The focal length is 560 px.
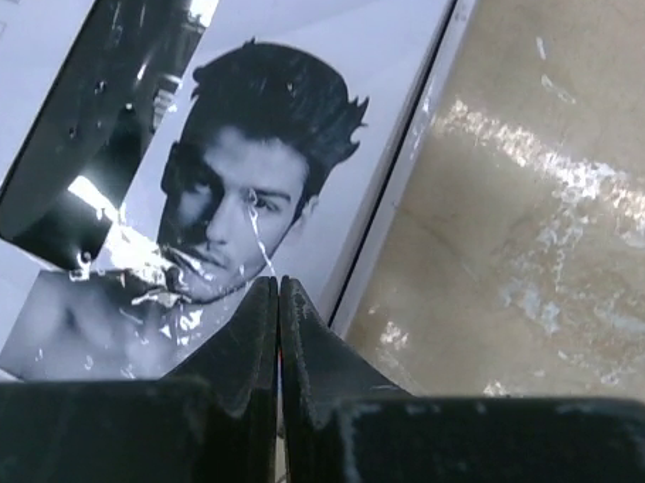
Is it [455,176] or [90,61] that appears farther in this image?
[455,176]

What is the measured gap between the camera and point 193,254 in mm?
179

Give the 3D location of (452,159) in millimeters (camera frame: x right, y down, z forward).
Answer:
(57, -36, 248)

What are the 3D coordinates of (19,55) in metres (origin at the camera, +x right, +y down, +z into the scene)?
(-0.110, -0.067, 0.192)

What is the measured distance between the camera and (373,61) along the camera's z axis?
178 mm

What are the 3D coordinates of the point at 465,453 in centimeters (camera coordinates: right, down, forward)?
(0.8, 1.2, 3.2)

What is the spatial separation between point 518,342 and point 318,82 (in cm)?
14.7

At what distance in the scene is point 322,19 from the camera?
0.181 m

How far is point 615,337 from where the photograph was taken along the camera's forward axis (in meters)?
0.242

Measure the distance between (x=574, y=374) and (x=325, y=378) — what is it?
0.200m

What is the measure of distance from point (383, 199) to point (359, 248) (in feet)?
0.062

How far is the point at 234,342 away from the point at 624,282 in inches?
7.84

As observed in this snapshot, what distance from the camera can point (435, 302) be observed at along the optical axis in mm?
256

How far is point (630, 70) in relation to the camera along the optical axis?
0.752 ft

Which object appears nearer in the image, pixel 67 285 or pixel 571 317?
pixel 67 285

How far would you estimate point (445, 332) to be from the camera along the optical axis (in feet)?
0.842

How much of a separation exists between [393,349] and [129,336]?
12.8 centimetres

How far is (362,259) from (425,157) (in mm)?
75

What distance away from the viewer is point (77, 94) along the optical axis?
187 millimetres

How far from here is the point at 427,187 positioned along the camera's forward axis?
251mm

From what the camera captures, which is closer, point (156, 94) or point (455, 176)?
point (156, 94)
